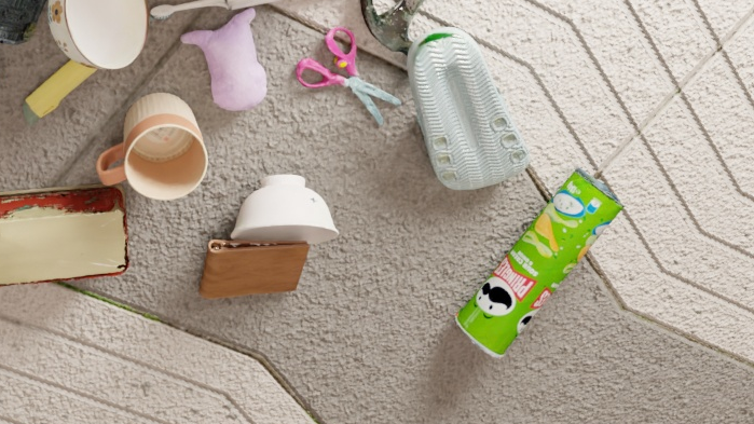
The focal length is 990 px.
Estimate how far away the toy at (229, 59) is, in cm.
105.3
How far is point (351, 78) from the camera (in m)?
1.085
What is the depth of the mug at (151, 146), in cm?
103.4
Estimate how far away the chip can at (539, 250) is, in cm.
116.3
